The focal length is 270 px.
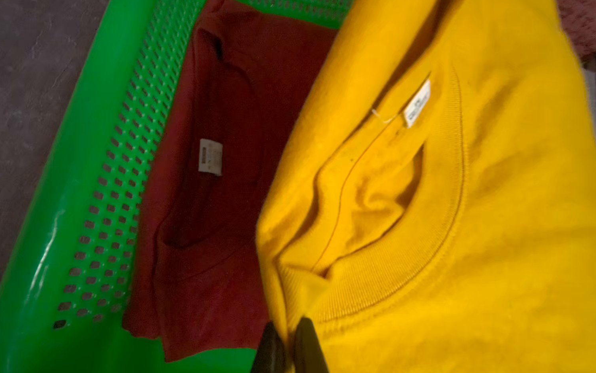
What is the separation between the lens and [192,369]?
17.9 centimetres

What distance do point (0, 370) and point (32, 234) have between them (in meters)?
0.049

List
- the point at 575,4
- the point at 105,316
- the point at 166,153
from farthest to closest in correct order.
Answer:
1. the point at 575,4
2. the point at 166,153
3. the point at 105,316

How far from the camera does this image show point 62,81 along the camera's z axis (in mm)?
237

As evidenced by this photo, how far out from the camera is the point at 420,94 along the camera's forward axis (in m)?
0.125

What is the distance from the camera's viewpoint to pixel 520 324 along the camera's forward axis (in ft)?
0.409

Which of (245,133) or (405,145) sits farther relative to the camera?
(245,133)

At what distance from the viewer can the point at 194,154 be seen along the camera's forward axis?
199 millimetres

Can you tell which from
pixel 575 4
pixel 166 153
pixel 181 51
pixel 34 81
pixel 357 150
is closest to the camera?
pixel 357 150

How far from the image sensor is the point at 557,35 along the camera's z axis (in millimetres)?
158

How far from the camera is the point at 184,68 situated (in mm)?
209

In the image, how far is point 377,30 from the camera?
98mm

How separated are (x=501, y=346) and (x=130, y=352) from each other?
19.6 centimetres

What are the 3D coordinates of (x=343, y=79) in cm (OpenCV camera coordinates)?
(1.6, -3.6, 9.7)

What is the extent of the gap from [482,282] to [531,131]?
0.078 metres

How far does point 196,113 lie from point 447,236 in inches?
7.25

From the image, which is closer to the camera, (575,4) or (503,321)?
(503,321)

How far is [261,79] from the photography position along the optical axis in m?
0.235

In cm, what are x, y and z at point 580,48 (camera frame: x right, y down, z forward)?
(39.8, -18.2, 38.7)

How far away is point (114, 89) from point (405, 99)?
0.508ft

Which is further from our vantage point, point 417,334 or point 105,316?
point 105,316

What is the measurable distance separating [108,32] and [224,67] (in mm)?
98

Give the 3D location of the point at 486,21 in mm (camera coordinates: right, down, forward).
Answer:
(100, -82, 144)
